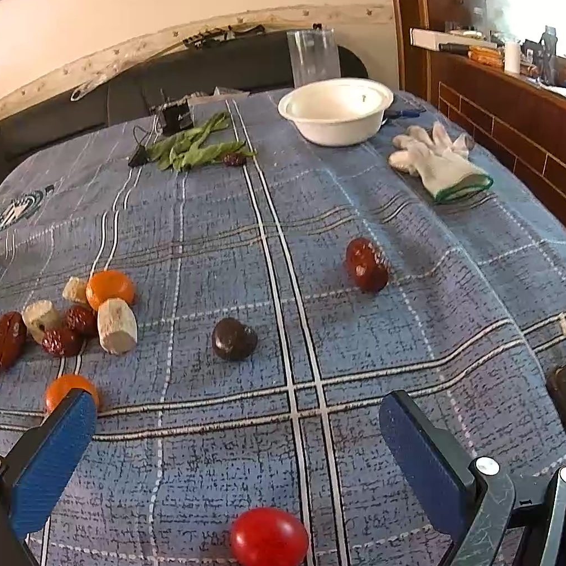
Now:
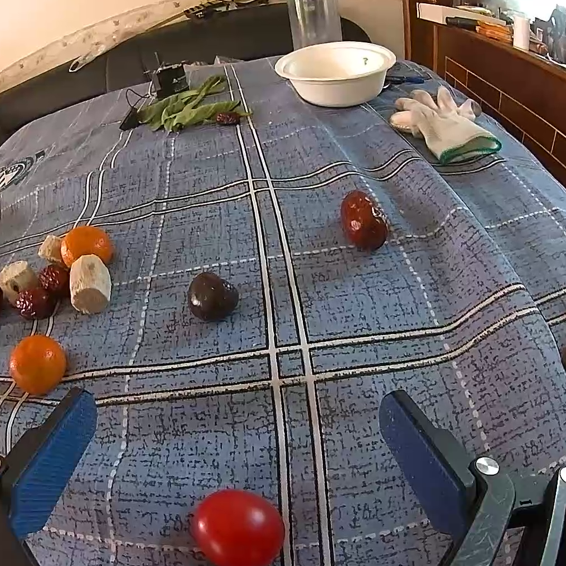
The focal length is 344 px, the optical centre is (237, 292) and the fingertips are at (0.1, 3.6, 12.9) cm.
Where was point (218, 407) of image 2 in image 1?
[244, 438]
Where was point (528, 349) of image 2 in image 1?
[513, 377]
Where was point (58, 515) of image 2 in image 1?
[100, 538]
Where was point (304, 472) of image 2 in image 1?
[321, 490]
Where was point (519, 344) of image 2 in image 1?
[505, 374]
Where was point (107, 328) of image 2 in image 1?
[136, 367]
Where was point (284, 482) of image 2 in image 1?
[304, 500]
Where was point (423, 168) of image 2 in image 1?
[420, 211]
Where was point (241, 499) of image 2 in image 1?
[269, 515]
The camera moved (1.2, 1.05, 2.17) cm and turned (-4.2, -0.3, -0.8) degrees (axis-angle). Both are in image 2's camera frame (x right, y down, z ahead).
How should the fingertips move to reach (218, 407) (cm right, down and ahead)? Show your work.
Same point in image 1: (244, 438)
Lens distortion: small
Without the rotation = (244, 438) rotated by (4.2, 0.3, 0.8) degrees = (244, 409)
Parallax in x = 244 − 218 = 26 px
Pixels from centre = 244 − 237 = 7 px
Depth = (focal length × move right − pixels from centre × move ahead) / parallax = (344 × 1.2 − 7 × 2.17) / 26 = (412.8 − 15.19) / 26 = 397.61 / 26 = 15.3 cm
Right of the camera ≈ -0.9 cm
Down from the camera ≈ 5.4 cm
Offset = (right, down, depth) − fingertips = (-0.9, 5.4, 15.3) − (0.1, 3.6, 12.9) = (-1.0, 1.8, 2.4) cm
Between the fingers? no
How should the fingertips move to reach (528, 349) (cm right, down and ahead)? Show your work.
Same point in image 1: (513, 377)
Lens distortion: noticeable, but triangulation still works here
Without the rotation = (513, 377) rotated by (4.2, 0.3, 0.8) degrees = (511, 355)
Parallax in x = 511 − 528 = -17 px
Pixels from centre = 511 − 237 = 274 px
Depth = (focal length × move right − pixels from centre × move ahead) / parallax = (344 × 1.2 − 274 × 2.17) / (-17) = (412.8 − 594.58) / (-17) = -181.78 / (-17) = 10.7 cm
Right of the camera ≈ 12.6 cm
Down from the camera ≈ 2.5 cm
Offset = (right, down, depth) − fingertips = (12.6, 2.5, 10.7) − (0.1, 3.6, 12.9) = (12.5, -1.1, -2.2) cm
Between the fingers? no
